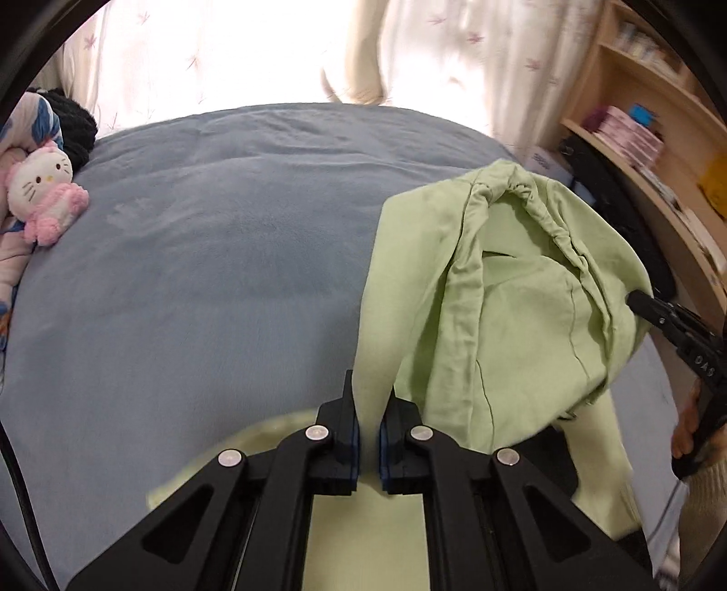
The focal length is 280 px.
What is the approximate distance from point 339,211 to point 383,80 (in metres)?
0.69

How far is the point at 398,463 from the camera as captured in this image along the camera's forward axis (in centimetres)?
6.9

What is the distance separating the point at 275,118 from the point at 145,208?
0.40 m

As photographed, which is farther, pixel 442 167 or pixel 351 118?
pixel 351 118

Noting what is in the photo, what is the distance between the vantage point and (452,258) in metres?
0.11

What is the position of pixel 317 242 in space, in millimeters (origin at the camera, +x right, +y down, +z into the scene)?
(-53, -77, 323)

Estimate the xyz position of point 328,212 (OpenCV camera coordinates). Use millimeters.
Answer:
(-45, -125, 354)

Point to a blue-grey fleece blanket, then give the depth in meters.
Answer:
(205, 282), 0.265 meters

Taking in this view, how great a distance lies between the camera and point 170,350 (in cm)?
21.9

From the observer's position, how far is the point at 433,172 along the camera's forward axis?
492mm

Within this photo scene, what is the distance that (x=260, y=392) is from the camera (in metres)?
0.22

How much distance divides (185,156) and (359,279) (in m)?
0.43

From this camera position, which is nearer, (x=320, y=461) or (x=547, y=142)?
(x=320, y=461)

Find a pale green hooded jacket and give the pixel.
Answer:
[509, 318]

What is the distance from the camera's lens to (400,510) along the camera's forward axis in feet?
0.59

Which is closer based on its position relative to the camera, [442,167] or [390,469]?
[390,469]

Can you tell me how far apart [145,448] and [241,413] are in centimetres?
10.3

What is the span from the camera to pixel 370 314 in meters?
0.09

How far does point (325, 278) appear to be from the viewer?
0.979 ft

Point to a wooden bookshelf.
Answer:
[685, 168]
